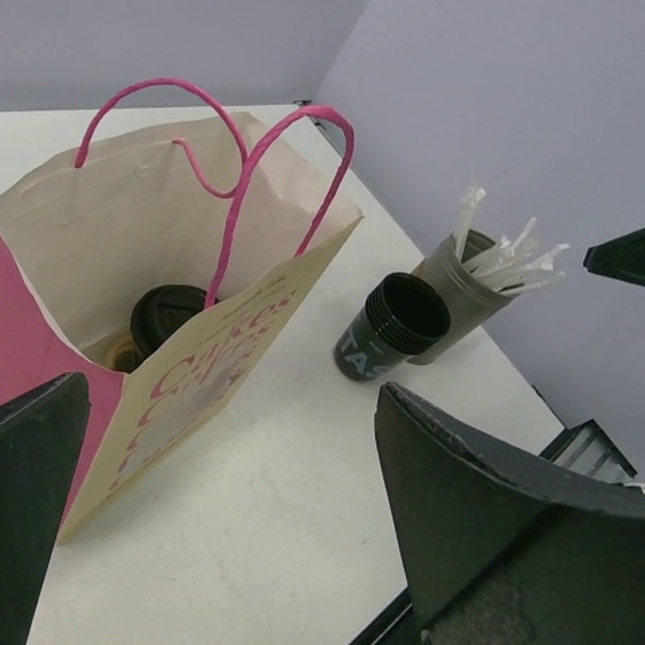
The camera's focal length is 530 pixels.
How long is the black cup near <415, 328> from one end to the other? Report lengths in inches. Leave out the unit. 5.5
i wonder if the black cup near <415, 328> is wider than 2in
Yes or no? Yes
